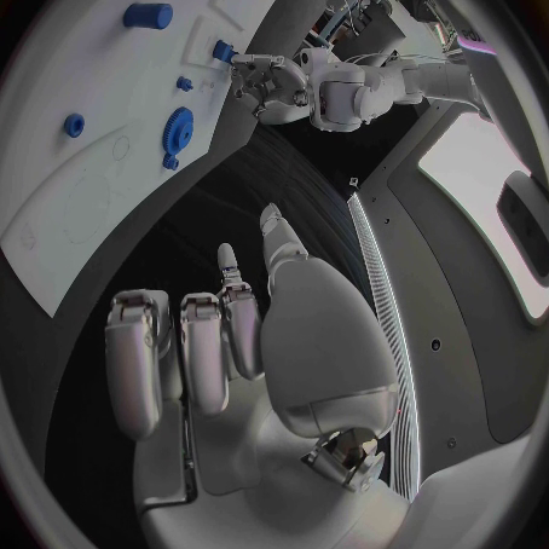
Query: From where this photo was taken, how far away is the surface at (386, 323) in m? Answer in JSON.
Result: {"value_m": 1.31}
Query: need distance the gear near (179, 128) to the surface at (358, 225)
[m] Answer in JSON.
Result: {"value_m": 2.65}
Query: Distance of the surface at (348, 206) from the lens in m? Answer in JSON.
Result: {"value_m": 2.75}
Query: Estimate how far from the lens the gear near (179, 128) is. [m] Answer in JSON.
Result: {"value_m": 0.17}
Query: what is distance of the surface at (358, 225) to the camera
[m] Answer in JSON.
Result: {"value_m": 2.34}
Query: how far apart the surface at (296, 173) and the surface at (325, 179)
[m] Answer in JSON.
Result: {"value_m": 1.11}
